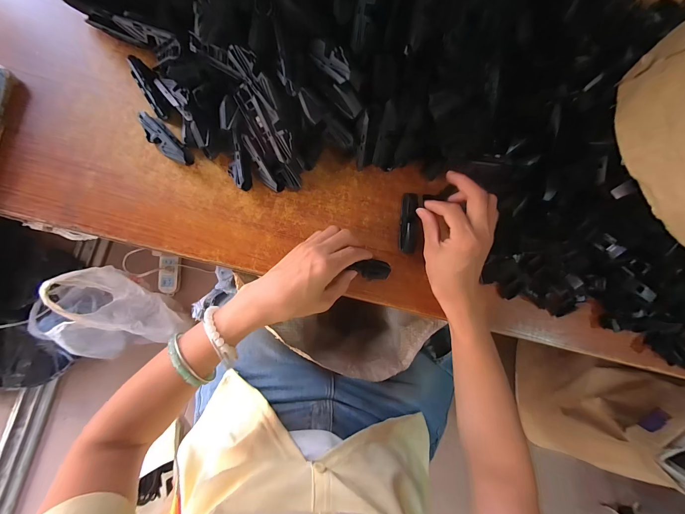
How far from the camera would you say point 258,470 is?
1.024 feet

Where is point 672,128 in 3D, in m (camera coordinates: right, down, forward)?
(0.307, -0.120, 0.270)

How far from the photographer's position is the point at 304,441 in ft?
1.101

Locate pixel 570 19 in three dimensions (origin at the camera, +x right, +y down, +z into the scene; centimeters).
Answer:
(26.3, -27.3, 33.4)

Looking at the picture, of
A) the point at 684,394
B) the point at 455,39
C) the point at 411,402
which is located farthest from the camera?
the point at 684,394

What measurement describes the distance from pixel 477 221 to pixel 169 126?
1.186 ft

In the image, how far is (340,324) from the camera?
54.7 cm

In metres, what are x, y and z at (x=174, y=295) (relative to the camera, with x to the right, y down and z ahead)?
(-0.496, 0.112, 0.858)

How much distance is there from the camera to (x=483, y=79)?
34.6cm

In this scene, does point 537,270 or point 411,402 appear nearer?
point 537,270

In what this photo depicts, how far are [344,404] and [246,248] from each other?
266mm

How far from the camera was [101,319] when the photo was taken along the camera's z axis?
57.6cm

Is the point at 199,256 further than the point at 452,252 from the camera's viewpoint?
Yes

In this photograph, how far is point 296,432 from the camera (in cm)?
34.4

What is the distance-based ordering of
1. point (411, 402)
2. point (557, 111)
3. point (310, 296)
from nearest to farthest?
point (310, 296) < point (557, 111) < point (411, 402)

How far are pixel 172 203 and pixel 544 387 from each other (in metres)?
0.955

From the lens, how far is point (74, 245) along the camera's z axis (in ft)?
2.813

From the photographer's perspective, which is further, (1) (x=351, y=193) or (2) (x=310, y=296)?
(1) (x=351, y=193)

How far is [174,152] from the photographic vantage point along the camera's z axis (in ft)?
1.053

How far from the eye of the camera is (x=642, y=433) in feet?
1.700

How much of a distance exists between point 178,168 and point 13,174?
0.169 meters

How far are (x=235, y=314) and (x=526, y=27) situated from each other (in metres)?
0.452

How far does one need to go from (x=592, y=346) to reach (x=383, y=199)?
1.123 feet
